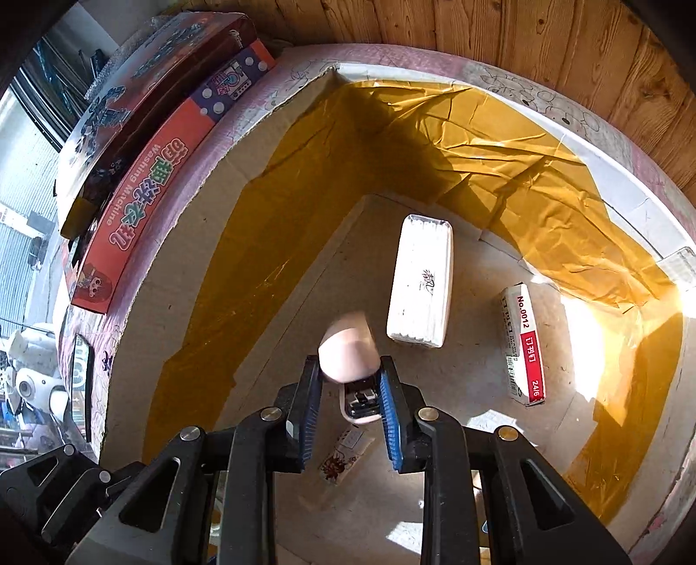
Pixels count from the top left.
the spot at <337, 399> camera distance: 173 mm.
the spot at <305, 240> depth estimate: 164 mm.
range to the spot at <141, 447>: 103 mm.
